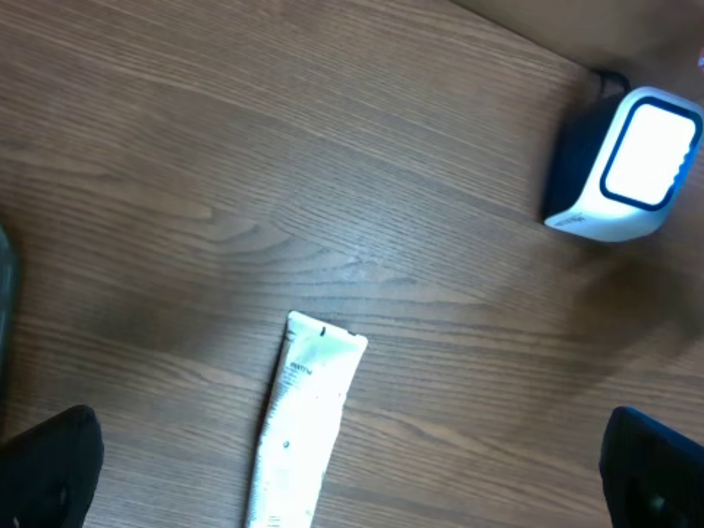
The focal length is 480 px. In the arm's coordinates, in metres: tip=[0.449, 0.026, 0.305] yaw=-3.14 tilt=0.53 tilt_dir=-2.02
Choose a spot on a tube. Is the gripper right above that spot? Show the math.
Tube: at (320, 354)
Going straight down, the gripper lands at: (249, 312)
Offset right in the picture ≈ 0.056 m
Offset up in the picture ≈ -0.033 m
Picture right, in the arm's axes = (cos(yaw), sin(yaw)) = (cos(-3.14), sin(-3.14)) = (-1.000, -0.002)
Picture up, in the arm's axes = (-sin(yaw), cos(yaw)) = (0.002, -1.000)
Move = offset right · picture right + offset up · picture up = 0.056 · (-1.000, -0.002) + (-0.033) · (0.002, -1.000) = (-0.056, 0.033) m
Target = tip + move = (0.449, 0.026) + (-0.056, 0.033) = (0.393, 0.059) m
Distance to move = √((-0.056)² + 0.033²) = 0.065 m
Lined up (within 0.02 m)? 0.065 ≥ 0.02, so no
